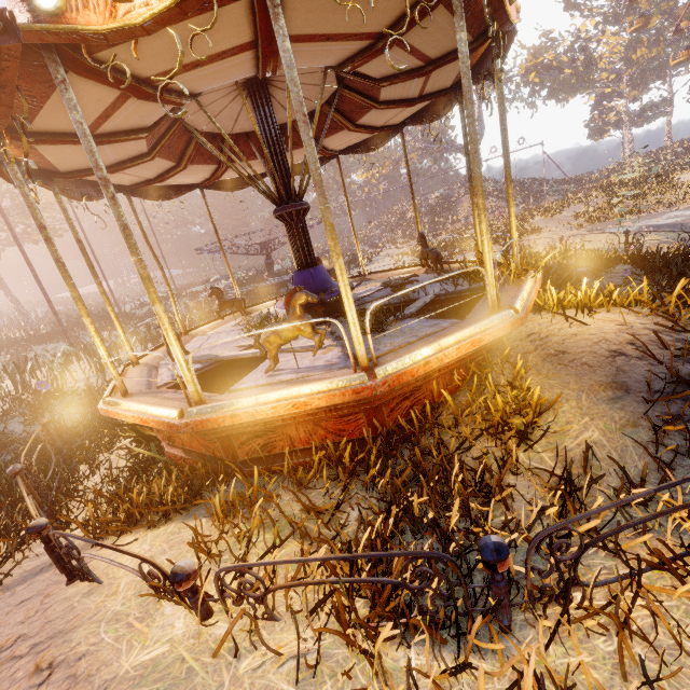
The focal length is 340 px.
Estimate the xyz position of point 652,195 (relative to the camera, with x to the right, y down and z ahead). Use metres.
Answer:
(19.07, -9.25, 21.38)

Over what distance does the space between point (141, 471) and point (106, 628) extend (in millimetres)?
3788

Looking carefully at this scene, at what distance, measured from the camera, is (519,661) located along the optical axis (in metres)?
1.93

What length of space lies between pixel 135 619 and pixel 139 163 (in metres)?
6.46

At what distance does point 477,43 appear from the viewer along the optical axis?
4.76 metres

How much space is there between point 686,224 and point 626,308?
15158 mm

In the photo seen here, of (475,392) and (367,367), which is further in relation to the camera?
(475,392)

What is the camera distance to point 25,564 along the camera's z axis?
414cm

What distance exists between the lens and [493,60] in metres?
5.35

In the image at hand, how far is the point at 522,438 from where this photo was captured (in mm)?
3348

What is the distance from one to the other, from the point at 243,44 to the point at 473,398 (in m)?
4.54

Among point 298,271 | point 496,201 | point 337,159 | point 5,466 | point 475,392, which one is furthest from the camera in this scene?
point 496,201

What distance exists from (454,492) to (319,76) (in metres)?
6.49

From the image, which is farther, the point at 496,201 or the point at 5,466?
the point at 496,201

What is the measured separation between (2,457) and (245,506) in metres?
7.70

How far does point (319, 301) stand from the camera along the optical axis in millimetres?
6270

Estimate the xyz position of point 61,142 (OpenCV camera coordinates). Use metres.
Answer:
(-3.60, -2.57, 4.39)

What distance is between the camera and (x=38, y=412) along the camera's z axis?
8.63 metres

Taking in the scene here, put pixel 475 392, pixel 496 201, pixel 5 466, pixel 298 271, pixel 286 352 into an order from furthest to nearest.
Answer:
pixel 496 201, pixel 5 466, pixel 298 271, pixel 286 352, pixel 475 392

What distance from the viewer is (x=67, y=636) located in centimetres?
251

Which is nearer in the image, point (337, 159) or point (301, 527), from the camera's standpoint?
point (301, 527)

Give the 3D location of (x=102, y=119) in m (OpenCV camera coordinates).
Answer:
(-2.90, -2.71, 4.13)

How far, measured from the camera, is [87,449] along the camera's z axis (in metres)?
7.24
